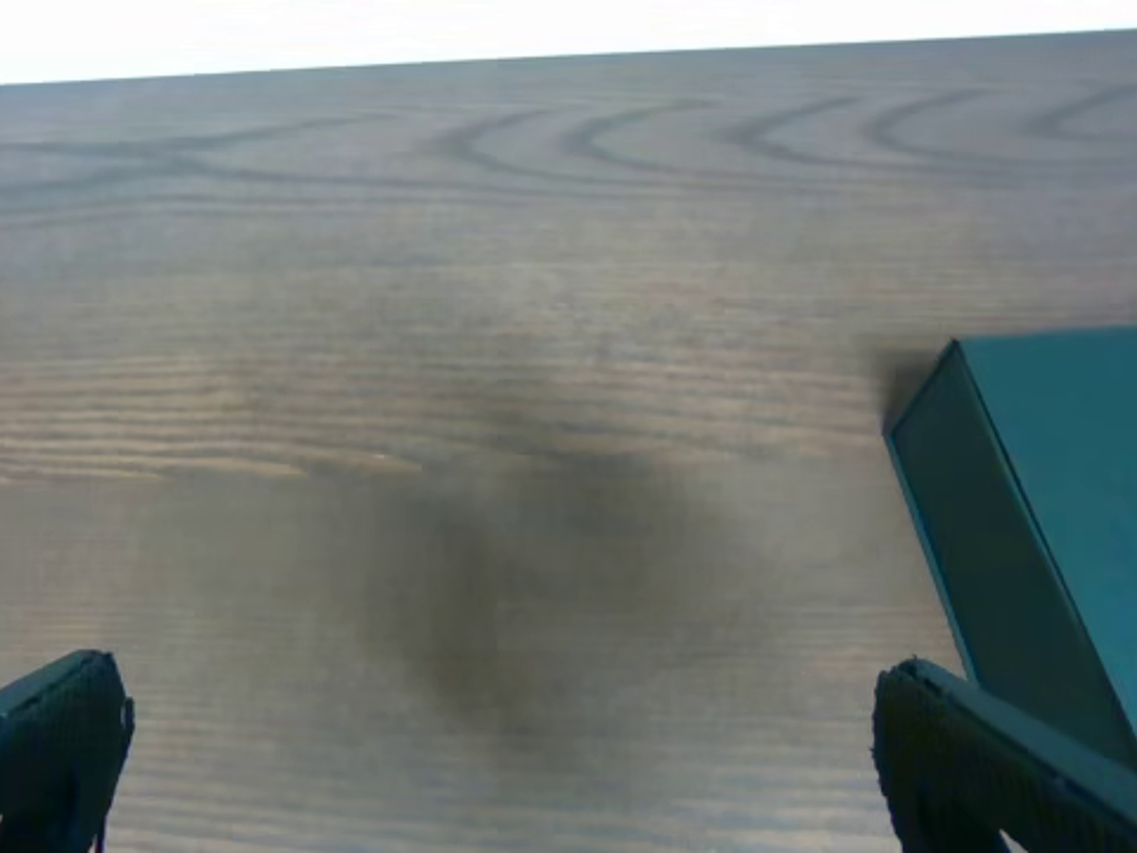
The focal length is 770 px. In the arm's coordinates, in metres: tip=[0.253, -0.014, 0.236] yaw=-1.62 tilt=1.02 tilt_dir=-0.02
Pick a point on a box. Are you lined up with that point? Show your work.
Box: at (1074, 434)
Spot straight below the gripper: (522, 846)
Gap right in the image ~ 0.216 m
Gap up in the image ~ 0.135 m
Image right, in the arm's axes = (cos(yaw), sin(yaw)) = (cos(-1.62), sin(-1.62)) = (-0.049, -0.999)
Image up, in the arm's axes = (-sin(yaw), cos(yaw)) = (0.999, -0.049)
Move = gap right * image right + gap up * image up = 0.216 * (-0.049, -0.999) + 0.135 * (0.999, -0.049) = (0.124, -0.222) m
Target = tip + move = (0.253, -0.014) + (0.124, -0.222) = (0.377, -0.236) m
Distance to move = sqrt(0.124**2 + (-0.222)**2) = 0.254 m
Lined up (within 0.02 m)? 0.254 >= 0.02, so no
